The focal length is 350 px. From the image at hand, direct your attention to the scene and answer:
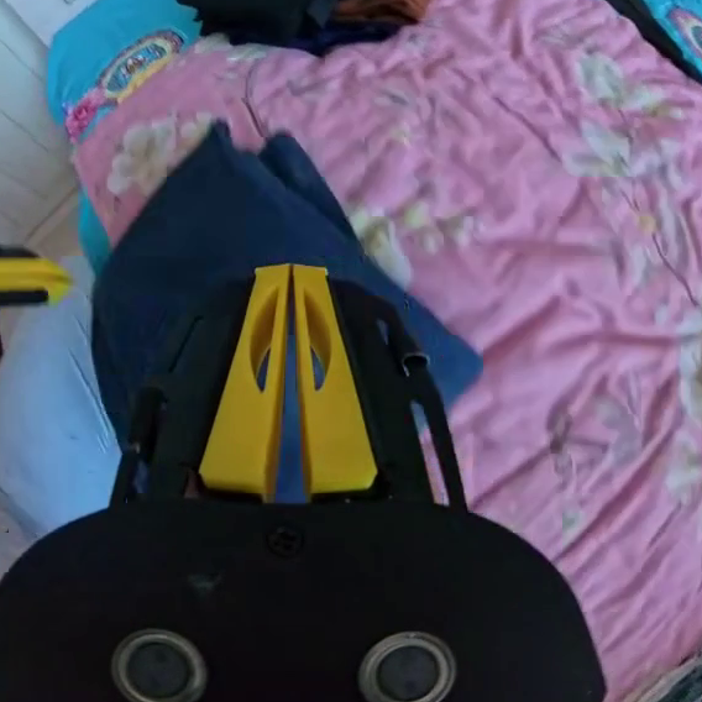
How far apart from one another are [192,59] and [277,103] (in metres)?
0.21

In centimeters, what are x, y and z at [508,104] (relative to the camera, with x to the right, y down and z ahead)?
(21.1, -28.4, 33.7)

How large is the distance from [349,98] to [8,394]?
1.943 feet

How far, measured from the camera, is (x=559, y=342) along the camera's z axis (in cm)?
32.0

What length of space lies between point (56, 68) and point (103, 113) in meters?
0.40

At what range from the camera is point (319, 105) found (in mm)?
353

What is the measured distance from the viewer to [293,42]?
35.7cm

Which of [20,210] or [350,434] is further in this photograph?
[20,210]

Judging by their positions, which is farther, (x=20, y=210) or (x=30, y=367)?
(x=20, y=210)

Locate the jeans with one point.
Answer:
(225, 231)

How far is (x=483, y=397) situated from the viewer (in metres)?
0.32

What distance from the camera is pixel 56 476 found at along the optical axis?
0.32 m

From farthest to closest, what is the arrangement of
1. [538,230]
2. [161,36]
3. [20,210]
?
[20,210]
[161,36]
[538,230]

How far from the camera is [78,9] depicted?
417 millimetres

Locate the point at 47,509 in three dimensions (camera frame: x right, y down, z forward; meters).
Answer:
(-0.340, 0.217, 0.295)

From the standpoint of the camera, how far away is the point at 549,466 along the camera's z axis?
31.3 centimetres

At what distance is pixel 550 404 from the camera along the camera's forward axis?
0.32 meters

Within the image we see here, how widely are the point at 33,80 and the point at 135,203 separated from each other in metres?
1.03
